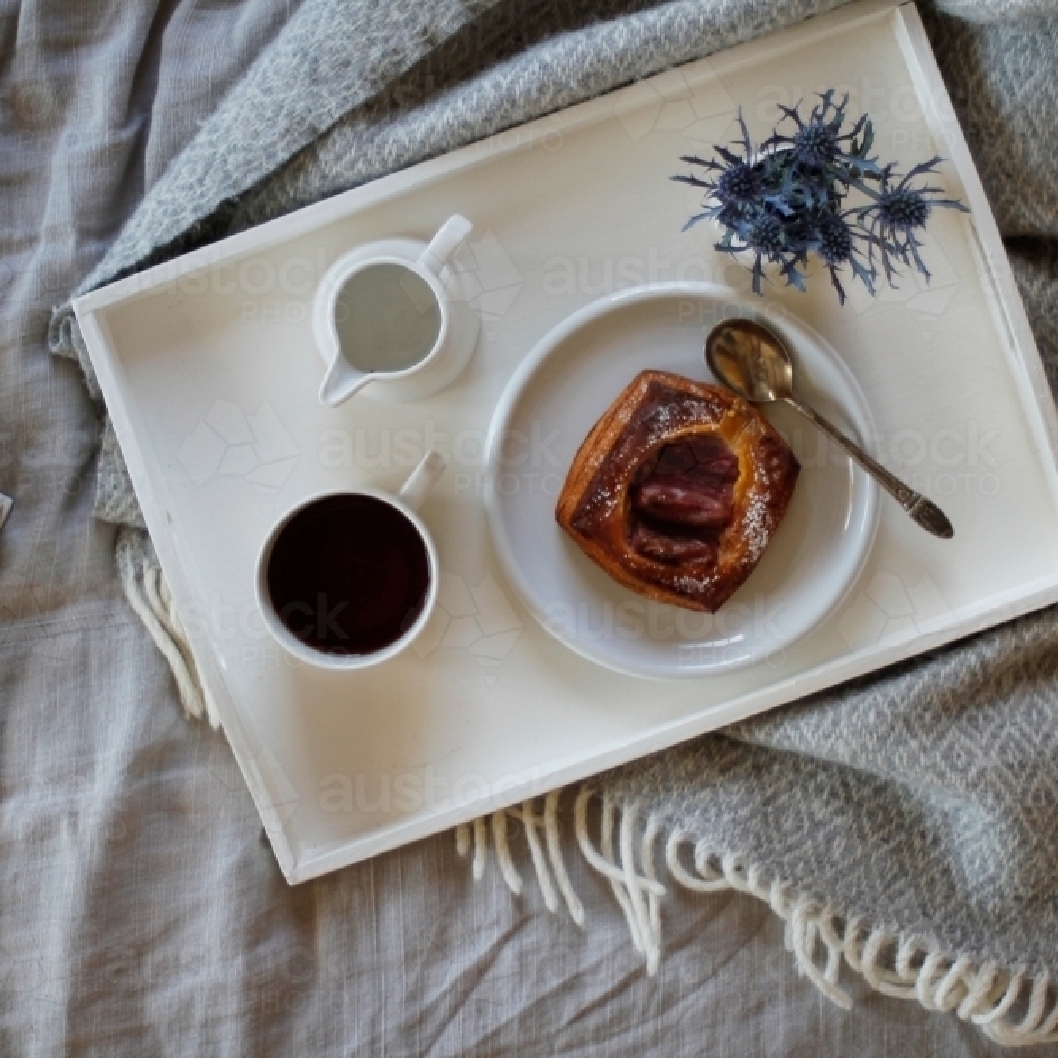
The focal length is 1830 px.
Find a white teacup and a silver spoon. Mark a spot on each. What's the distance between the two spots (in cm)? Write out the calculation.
White teacup: pixel (351, 573), depth ≈ 80.0 cm
Silver spoon: pixel (774, 383), depth ≈ 81.2 cm
Offset in the image plane ≈ 20.5 cm
Depth offset = 81.2 − 80.0 = 1.2 cm
Distance = √(offset in the image plane² + depth offset²) = √(20.5² + 1.2²) = 20.5 cm
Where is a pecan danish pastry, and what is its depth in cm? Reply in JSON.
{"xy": [678, 489], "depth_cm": 81.1}
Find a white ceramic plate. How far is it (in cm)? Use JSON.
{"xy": [559, 435], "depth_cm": 83.1}
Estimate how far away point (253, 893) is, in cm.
85.9
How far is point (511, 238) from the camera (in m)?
0.827
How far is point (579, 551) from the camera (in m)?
0.830
